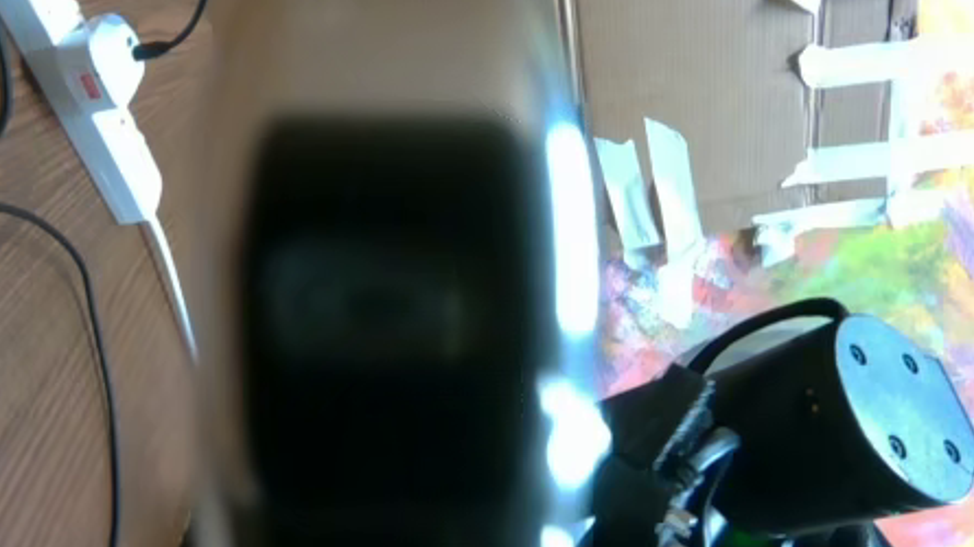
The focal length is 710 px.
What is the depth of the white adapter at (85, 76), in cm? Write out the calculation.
Physical span ≈ 6.1 cm
Opposite edges: (48, 98), (130, 51)
Span in the image = √((130 − 48)² + (98 − 51)²) = 95 px
Depth = focal length × physical span / span in the image = 710 × 6.1 / 95 = 45.6 cm
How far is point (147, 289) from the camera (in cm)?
57.3
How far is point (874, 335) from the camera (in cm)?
21.9
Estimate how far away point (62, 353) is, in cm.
44.0
